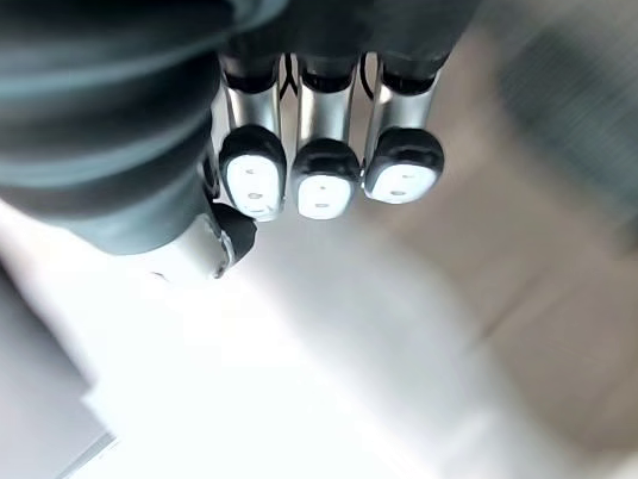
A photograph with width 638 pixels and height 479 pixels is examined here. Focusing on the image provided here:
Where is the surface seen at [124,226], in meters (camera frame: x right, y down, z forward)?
(-0.041, -0.003, 0.072)

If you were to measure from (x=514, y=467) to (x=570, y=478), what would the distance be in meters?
0.032

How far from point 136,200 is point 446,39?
0.253 ft

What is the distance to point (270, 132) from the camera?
0.111 metres

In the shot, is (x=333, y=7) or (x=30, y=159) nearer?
(x=30, y=159)

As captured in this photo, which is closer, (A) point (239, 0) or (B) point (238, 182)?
(A) point (239, 0)

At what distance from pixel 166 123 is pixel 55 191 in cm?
2.4

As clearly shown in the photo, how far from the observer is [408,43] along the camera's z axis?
8.6 centimetres

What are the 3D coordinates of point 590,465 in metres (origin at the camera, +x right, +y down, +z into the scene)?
(0.160, 0.133, 0.217)

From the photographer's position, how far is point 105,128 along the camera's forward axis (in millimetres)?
53

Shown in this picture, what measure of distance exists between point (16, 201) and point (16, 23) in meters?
0.036

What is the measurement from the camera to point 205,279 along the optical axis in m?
0.108

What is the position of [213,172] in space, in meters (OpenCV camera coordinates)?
(-0.032, -0.020, 0.108)

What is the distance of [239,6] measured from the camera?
5.8cm

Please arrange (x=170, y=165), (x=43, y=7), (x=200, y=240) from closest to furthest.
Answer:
(x=43, y=7) < (x=170, y=165) < (x=200, y=240)

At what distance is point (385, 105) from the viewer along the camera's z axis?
0.375 ft

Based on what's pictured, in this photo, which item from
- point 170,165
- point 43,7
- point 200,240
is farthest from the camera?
point 200,240

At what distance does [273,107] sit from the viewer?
0.389 ft

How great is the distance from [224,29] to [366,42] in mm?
38

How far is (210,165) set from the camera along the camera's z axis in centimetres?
10.4

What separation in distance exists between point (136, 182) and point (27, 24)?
0.029m

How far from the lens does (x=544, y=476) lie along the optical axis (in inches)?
8.28
